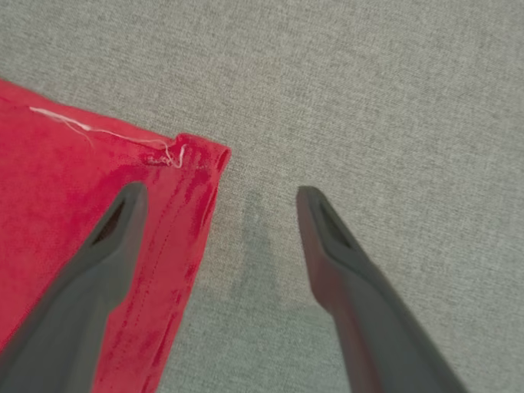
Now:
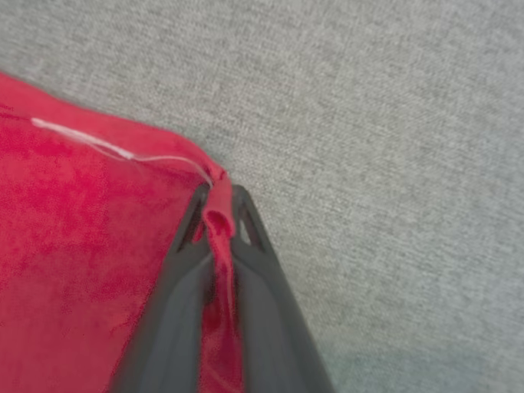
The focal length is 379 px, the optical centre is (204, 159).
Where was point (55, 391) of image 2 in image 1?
hidden
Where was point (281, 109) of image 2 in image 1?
[198, 107]
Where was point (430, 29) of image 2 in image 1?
[293, 53]
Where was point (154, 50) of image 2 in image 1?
[116, 73]
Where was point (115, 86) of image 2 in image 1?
[91, 97]
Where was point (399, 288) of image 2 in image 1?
[278, 218]
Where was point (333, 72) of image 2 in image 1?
[231, 83]
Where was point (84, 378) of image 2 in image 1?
hidden
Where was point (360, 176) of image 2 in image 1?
[250, 148]
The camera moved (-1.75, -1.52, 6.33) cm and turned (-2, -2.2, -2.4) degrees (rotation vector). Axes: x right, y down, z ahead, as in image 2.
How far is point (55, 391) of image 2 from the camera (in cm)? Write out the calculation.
Same point in image 1: hidden, so can't triangulate
Depth by eye ≈ 10.0 cm
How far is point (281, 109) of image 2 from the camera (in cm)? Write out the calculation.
Same point in image 1: (198, 107)
Lens distortion: small
With the camera's turn undone = (198, 107) rotated by (2, 2.2, 2.4) degrees = (215, 94)
Disparity in x = 215 - 281 = -66 px
Pixels from centre = 215 - 204 = 11 px
Depth = (focal length × move right - pixels from centre × move ahead) / disparity = (379 × (-1.75) - 11 × 6.33) / (-66) = (-663.25 - 69.63) / (-66) = -732.88 / (-66) = 11.1 cm
